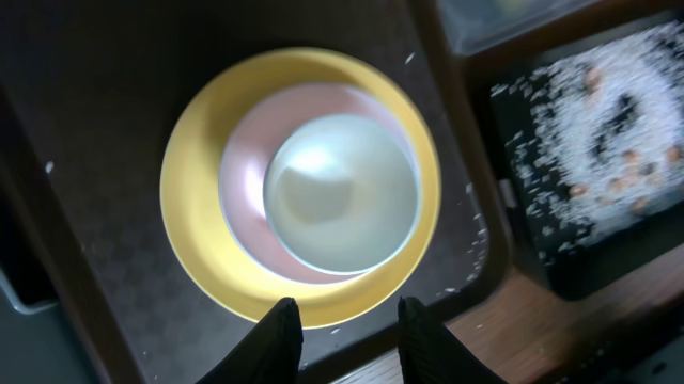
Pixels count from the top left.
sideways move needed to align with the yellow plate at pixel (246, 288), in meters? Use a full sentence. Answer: The horizontal offset in the image from the tool tip to the yellow plate at pixel (246, 288) is 0.066 meters to the left.
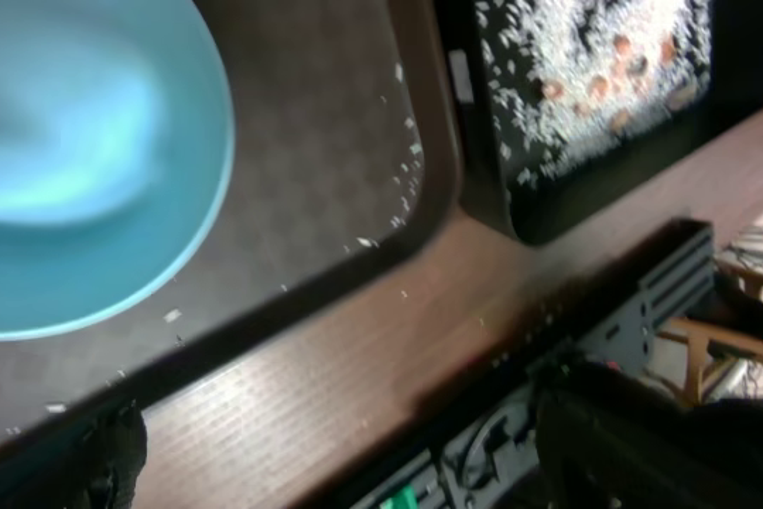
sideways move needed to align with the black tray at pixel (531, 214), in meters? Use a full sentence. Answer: The horizontal offset in the image from the tool tip to the black tray at pixel (531, 214) is 0.116 meters to the right.
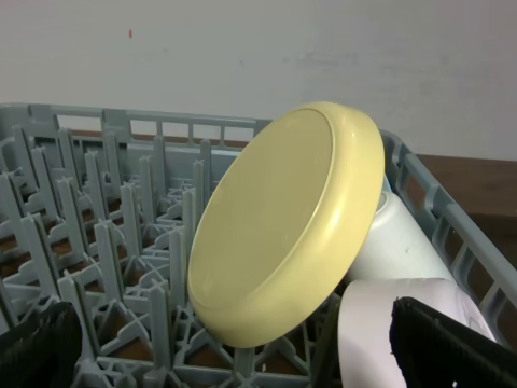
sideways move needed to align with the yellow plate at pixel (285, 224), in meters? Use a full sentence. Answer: The horizontal offset in the image from the tool tip to the yellow plate at pixel (285, 224) is 0.030 meters to the right.
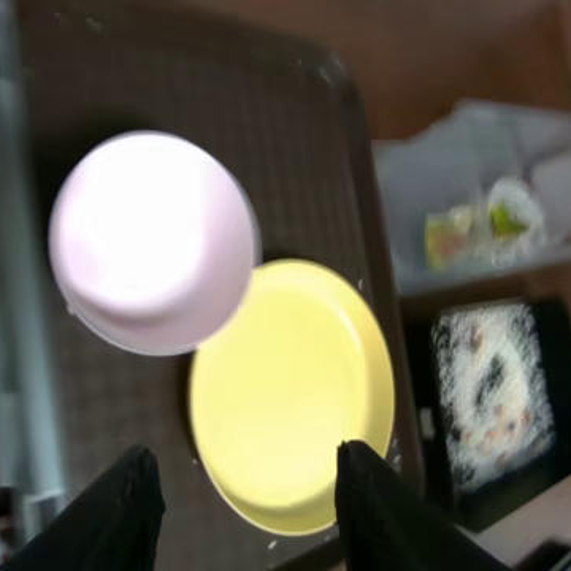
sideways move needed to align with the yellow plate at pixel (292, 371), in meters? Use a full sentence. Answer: The horizontal offset in the image from the tool tip to the yellow plate at pixel (292, 371) is 0.038 meters to the right.
